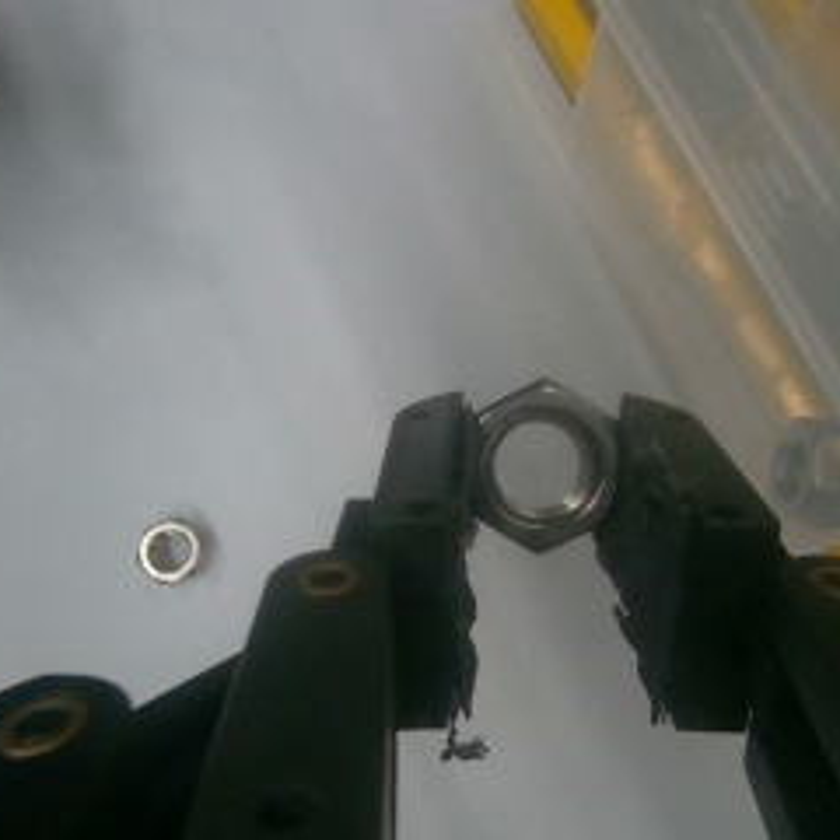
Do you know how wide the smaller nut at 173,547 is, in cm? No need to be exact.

Maybe 2 centimetres.

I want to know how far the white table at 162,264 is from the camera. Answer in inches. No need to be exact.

Maybe 12 inches.

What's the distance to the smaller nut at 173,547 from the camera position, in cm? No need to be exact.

Somewhere near 27 centimetres.

